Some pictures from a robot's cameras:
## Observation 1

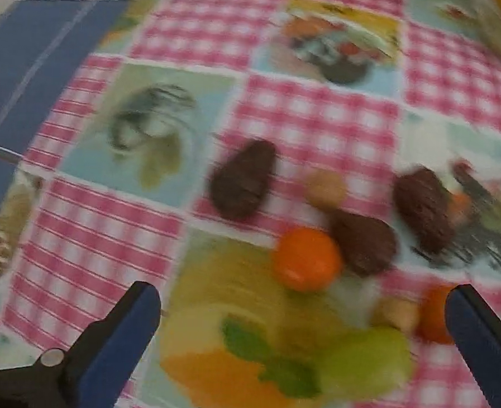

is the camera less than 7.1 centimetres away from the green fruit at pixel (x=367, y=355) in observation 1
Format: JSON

{"result": false}

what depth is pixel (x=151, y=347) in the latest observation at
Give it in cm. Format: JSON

{"result_cm": 18.6}

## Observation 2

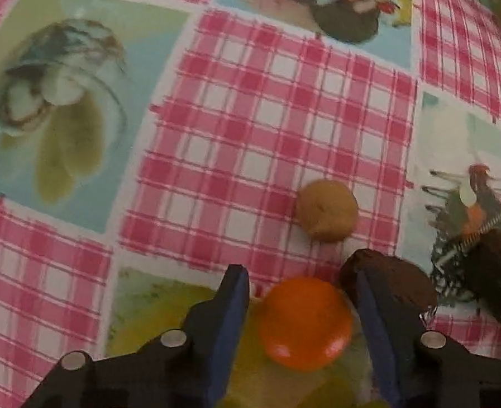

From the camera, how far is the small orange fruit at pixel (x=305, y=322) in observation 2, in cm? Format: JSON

{"result_cm": 11.2}

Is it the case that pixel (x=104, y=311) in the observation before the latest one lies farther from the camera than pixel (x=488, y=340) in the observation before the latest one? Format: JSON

{"result": true}

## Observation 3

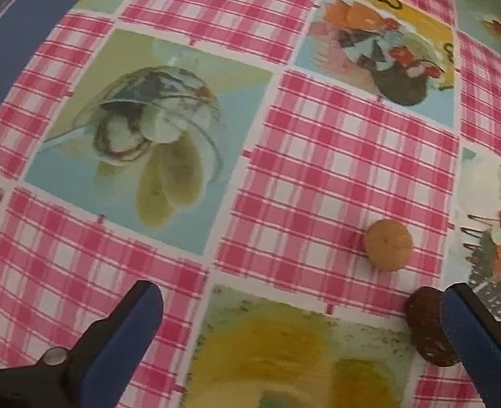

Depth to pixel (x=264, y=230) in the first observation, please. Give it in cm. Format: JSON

{"result_cm": 20.9}

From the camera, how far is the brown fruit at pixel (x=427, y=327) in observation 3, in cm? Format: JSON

{"result_cm": 13.8}

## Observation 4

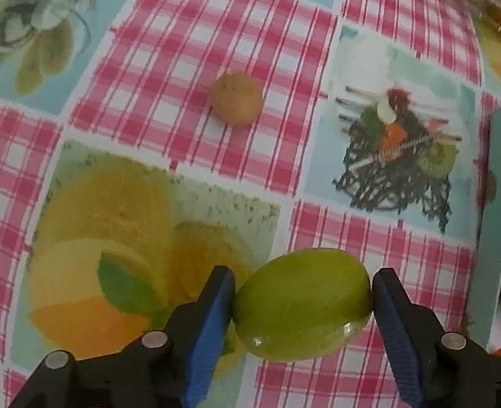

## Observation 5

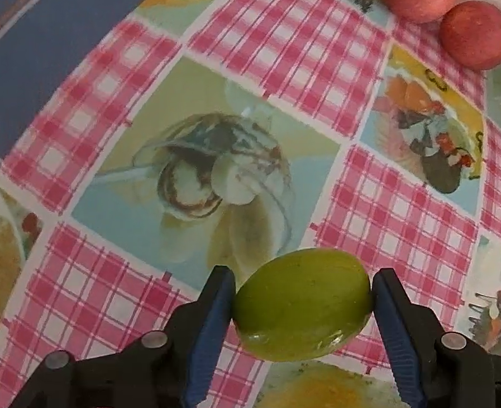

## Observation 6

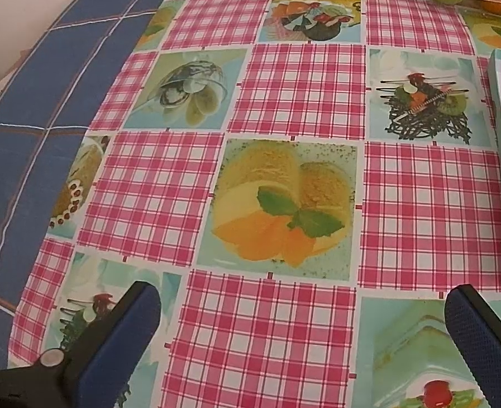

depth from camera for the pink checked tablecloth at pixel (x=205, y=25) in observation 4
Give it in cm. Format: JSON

{"result_cm": 17.6}

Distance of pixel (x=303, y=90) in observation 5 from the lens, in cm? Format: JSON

{"result_cm": 20.7}

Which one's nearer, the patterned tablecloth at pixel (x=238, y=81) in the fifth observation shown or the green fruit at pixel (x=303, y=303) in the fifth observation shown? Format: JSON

{"result": "green fruit"}

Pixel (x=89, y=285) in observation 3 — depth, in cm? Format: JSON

{"result_cm": 15.4}

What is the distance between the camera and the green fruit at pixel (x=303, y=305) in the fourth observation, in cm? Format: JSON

{"result_cm": 10.6}

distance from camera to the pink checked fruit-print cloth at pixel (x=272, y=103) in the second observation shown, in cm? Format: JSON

{"result_cm": 15.3}

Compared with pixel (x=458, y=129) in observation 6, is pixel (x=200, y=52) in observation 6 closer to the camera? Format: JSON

{"result": false}

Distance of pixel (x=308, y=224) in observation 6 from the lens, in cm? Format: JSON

{"result_cm": 25.2}

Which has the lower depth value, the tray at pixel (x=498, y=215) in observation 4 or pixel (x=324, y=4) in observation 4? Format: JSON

{"result": "tray at pixel (x=498, y=215) in observation 4"}

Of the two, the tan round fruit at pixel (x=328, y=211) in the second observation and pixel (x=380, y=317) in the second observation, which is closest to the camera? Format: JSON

{"result": "pixel (x=380, y=317) in the second observation"}

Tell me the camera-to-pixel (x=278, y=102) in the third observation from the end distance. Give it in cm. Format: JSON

{"result_cm": 17.6}

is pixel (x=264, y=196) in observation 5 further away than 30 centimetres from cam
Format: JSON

{"result": false}

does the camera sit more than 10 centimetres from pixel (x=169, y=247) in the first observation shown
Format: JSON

{"result": true}

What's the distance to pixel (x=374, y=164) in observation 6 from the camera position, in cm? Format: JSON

{"result_cm": 26.2}

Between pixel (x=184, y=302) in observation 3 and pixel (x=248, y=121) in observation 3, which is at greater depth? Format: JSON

{"result": "pixel (x=248, y=121) in observation 3"}

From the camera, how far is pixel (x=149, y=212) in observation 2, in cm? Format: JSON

{"result_cm": 13.7}

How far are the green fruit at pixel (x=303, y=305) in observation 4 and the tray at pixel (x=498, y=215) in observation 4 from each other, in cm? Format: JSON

{"result_cm": 14.4}

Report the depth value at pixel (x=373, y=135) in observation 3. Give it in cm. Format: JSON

{"result_cm": 18.9}

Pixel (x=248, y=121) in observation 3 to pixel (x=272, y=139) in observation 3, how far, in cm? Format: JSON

{"result_cm": 1.6}

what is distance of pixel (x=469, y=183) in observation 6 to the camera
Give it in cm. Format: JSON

{"result_cm": 23.6}

